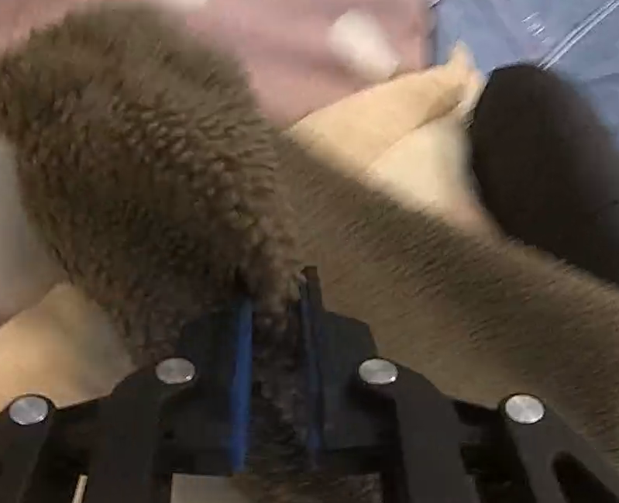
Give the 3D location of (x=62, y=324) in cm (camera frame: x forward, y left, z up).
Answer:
(14.4, 8.2, -2.8)

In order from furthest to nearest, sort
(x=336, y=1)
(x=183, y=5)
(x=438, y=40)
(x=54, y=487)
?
(x=438, y=40) → (x=336, y=1) → (x=183, y=5) → (x=54, y=487)

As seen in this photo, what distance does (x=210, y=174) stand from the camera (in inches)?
4.16

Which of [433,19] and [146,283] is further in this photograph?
[433,19]

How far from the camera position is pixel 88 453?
0.219 feet

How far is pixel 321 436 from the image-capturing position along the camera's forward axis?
2.82 inches

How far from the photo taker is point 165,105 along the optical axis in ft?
0.362

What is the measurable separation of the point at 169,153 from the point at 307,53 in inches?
10.04

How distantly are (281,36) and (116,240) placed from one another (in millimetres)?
244

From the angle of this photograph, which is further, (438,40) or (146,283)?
(438,40)

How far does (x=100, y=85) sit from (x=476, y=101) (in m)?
0.410

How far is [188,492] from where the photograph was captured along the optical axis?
0.491 ft

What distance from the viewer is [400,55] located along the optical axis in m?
0.437

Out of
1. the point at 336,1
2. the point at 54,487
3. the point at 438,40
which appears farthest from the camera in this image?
the point at 438,40

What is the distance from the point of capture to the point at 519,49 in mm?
790

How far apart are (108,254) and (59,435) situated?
0.064 meters

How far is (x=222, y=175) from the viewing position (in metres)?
0.106

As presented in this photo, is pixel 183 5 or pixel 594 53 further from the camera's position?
pixel 594 53

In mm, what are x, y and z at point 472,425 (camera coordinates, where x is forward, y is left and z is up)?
(75, -28, -31)

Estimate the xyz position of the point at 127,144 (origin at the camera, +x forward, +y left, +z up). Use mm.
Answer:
(108, 44, 25)

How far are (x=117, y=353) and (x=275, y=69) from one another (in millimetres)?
216

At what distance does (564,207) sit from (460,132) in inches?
6.08

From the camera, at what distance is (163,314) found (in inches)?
4.68
